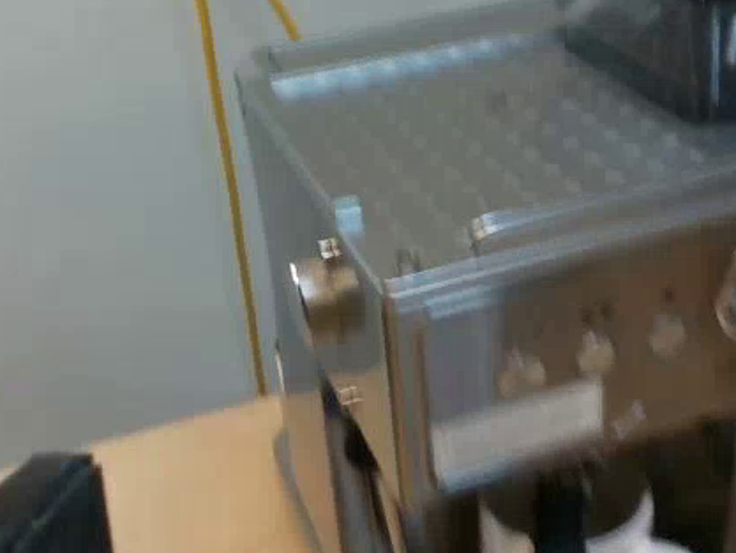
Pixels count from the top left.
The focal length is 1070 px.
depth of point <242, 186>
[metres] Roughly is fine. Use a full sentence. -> From where the picture was taken, point <242, 186> is about 1.17 metres away.
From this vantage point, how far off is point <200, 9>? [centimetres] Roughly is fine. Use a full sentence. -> Seen from the camera, point <200, 9> lies at a depth of 107 centimetres.
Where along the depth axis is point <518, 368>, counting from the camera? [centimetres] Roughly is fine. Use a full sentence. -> The camera is separated from point <518, 368> by 38 centimetres.
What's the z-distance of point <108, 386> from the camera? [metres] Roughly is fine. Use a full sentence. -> Point <108, 386> has a depth from the camera of 1.24 metres.
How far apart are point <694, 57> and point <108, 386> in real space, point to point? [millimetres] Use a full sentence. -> From point <694, 57> to point <108, 386> it is 950 millimetres.
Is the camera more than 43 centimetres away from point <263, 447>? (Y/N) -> Y.
